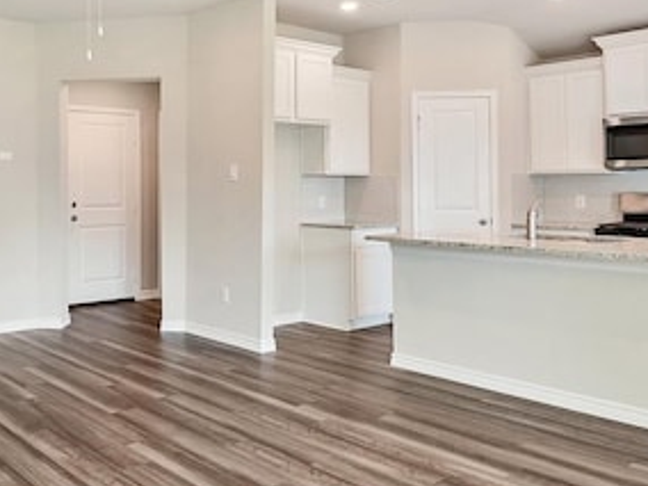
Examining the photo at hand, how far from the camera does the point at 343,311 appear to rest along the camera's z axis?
6.19 metres

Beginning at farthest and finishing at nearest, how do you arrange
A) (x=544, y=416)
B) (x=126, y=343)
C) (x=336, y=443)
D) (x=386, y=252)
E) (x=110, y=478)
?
1. (x=386, y=252)
2. (x=126, y=343)
3. (x=544, y=416)
4. (x=336, y=443)
5. (x=110, y=478)

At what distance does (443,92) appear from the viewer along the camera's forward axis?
21.2 feet

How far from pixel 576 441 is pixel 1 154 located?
4726 mm

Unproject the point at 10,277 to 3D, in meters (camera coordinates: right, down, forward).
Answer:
(-2.77, 0.31, 5.60)

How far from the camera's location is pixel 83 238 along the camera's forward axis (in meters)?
7.10

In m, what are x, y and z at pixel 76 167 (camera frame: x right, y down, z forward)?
(-2.68, -0.82, 6.99)

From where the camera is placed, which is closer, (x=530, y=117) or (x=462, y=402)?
(x=462, y=402)

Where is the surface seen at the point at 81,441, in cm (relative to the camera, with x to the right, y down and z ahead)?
(-121, 99, 322)

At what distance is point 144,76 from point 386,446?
382 cm

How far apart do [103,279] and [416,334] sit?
12.7 ft

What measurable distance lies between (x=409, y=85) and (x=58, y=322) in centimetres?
385

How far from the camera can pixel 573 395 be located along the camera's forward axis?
13.8 feet

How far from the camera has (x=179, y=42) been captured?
5.69m

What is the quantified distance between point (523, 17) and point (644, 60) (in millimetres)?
993

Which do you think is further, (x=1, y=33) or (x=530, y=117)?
(x=530, y=117)

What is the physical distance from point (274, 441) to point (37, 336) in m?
2.98

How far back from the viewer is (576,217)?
22.6 feet

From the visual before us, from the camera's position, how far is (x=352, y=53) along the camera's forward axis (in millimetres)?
6751

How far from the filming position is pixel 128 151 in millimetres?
7466

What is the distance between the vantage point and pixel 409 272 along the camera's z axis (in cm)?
490

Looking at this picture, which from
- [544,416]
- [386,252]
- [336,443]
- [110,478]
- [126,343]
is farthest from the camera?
[386,252]

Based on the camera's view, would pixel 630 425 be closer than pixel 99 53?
Yes
